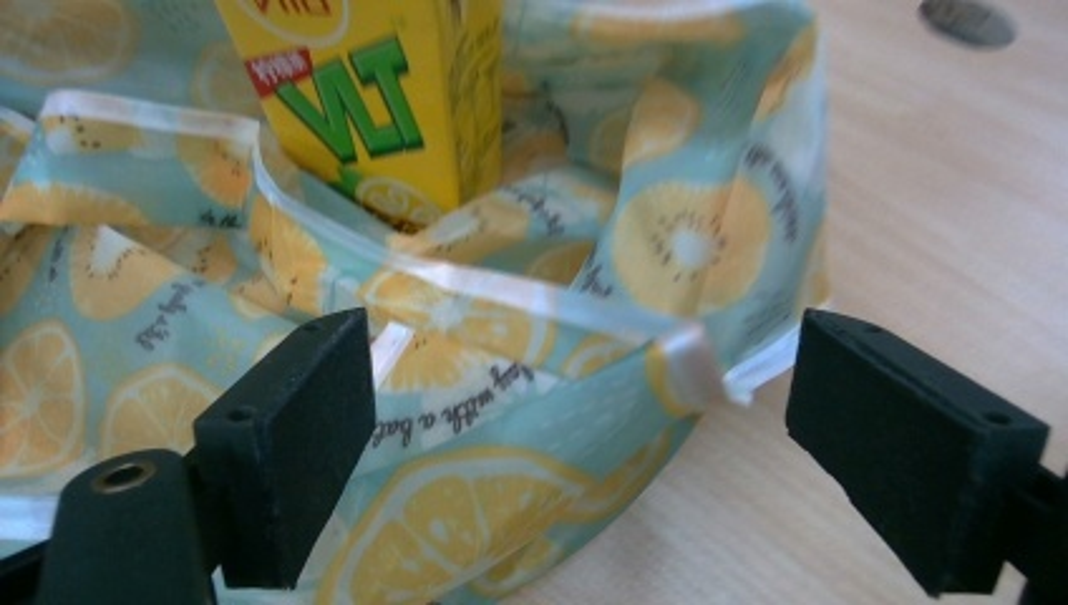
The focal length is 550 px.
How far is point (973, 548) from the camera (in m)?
0.066
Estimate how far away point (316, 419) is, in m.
0.077
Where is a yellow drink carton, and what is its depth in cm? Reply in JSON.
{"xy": [371, 69], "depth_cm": 14.4}
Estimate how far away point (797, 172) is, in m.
0.140
